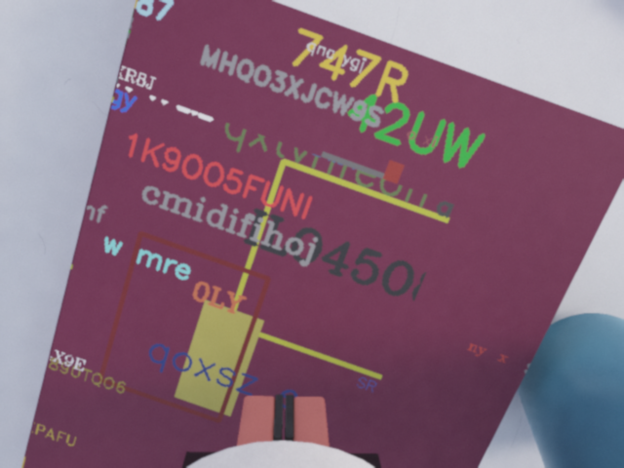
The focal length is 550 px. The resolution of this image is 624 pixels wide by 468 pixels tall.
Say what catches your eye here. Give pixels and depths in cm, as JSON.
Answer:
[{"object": "book", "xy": [312, 243], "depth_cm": 17.4}]

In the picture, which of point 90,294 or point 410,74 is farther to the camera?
point 90,294

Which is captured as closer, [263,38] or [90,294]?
[263,38]

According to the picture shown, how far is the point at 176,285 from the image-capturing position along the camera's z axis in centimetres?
18.1

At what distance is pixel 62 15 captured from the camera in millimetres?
194

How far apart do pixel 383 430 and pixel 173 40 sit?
144mm

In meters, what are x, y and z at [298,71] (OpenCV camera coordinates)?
(-0.004, -0.048, 0.162)

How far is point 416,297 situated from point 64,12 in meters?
0.158

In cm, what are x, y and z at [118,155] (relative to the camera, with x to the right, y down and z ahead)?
(-6.1, -2.5, 17.2)

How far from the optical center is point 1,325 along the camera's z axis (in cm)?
22.5

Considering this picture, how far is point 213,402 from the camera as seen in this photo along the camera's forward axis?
0.191 metres

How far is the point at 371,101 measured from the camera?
0.163 meters

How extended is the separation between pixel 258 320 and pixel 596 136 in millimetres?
119

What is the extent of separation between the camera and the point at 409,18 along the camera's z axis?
18.6 centimetres

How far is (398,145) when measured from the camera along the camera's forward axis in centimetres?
16.5

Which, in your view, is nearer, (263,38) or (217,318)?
(263,38)

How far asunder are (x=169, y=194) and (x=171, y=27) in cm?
5.0

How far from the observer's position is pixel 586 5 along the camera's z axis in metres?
0.182
